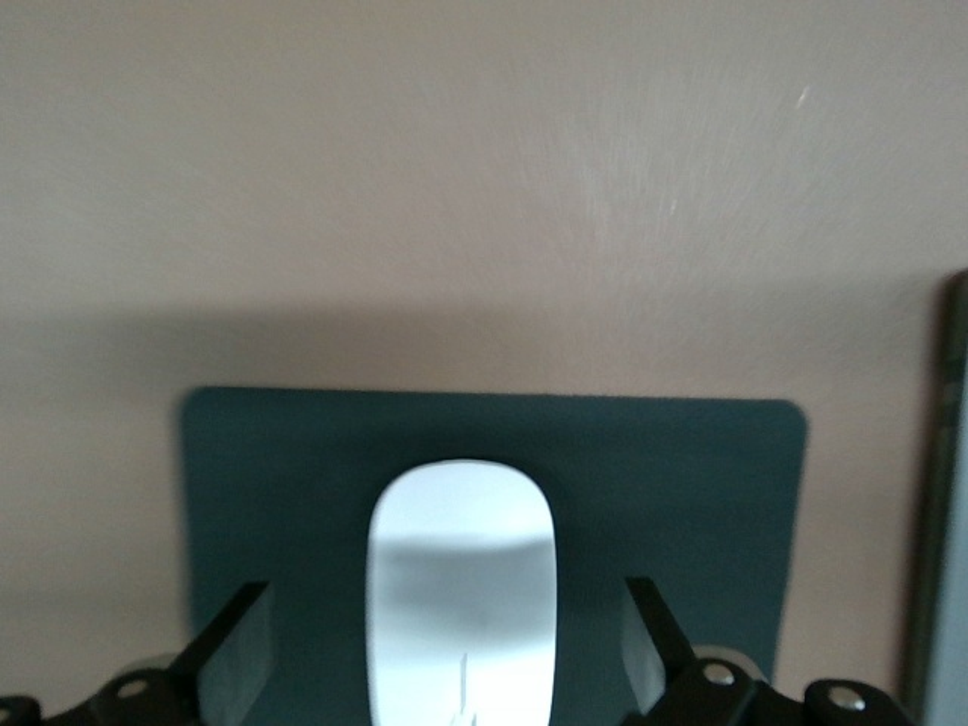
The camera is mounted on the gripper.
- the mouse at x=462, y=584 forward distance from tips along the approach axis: 16 mm
